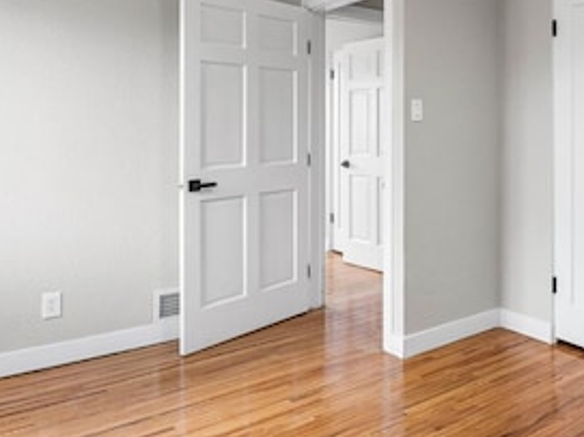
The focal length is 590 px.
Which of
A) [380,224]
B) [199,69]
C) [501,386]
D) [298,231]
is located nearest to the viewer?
[501,386]

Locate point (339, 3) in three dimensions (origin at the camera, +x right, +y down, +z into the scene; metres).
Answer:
(0.30, -1.38, 3.68)

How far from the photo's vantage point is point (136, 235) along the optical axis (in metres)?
3.71

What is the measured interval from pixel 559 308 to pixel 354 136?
2786 mm

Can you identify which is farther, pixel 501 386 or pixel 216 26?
pixel 216 26

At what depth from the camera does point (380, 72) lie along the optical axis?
5.14m

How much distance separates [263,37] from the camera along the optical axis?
3.68 meters

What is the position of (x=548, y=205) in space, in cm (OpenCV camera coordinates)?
(150, -6, 327)

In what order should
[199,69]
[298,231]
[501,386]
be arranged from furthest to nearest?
[298,231], [199,69], [501,386]

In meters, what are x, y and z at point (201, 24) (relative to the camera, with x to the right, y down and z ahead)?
(-0.49, -1.10, 3.40)

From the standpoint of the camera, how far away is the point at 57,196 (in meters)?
3.48

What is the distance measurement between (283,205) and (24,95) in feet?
5.00

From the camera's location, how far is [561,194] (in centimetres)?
317

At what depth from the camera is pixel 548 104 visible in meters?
3.18

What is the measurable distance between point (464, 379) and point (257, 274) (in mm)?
1443

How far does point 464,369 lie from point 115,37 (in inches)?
103

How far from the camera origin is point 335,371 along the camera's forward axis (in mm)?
3203

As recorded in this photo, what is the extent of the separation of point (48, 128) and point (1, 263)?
71 cm

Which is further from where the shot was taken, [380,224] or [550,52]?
[380,224]

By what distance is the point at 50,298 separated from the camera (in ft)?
11.6

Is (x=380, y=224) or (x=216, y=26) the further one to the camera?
(x=380, y=224)

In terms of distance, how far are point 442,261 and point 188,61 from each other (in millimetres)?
1809

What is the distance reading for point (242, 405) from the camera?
293 centimetres
